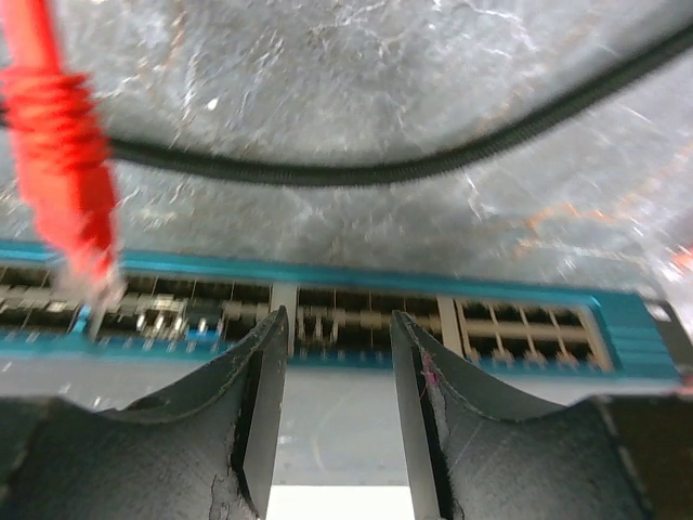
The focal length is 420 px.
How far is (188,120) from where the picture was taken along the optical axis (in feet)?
0.377

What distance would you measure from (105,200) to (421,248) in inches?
4.57

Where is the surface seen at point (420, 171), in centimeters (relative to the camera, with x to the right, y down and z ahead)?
(2.3, -2.7, 12.7)

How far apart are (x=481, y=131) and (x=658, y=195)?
2.87 inches

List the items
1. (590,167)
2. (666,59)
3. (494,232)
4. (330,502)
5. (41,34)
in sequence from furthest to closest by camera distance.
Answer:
1. (330,502)
2. (494,232)
3. (590,167)
4. (666,59)
5. (41,34)

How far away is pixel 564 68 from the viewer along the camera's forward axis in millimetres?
104

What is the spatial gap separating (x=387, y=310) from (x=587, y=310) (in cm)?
9.2

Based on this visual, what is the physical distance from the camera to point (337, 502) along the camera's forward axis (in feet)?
1.709

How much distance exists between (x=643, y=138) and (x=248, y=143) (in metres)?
0.115

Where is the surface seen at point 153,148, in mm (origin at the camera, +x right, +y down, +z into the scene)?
(-54, -32, 119)

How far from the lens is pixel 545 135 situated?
0.396 feet

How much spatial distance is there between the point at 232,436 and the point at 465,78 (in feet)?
0.318

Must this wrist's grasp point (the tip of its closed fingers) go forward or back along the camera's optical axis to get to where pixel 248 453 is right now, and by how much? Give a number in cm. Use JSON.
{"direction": "back", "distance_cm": 6.4}

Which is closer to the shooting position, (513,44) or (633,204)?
(513,44)

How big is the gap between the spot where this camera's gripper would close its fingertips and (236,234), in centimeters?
4.9

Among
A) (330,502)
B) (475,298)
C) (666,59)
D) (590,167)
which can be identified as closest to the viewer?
(666,59)

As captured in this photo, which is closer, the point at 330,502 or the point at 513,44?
the point at 513,44

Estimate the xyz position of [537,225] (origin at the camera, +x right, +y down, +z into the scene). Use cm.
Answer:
(7.0, -1.3, 15.4)

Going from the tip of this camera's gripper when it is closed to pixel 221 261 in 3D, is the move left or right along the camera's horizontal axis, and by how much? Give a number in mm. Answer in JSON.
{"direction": "left", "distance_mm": 47}

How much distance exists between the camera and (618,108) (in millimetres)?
114

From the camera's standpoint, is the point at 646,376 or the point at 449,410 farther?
the point at 646,376

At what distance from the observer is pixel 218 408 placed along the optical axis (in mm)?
69

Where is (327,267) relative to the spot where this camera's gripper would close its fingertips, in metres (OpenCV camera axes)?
(-0.005, -0.018, 0.025)

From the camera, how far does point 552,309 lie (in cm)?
18.3

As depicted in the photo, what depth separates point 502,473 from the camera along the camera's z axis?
0.178 ft

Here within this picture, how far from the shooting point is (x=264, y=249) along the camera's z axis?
164 millimetres

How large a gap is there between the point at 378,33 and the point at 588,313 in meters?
0.153
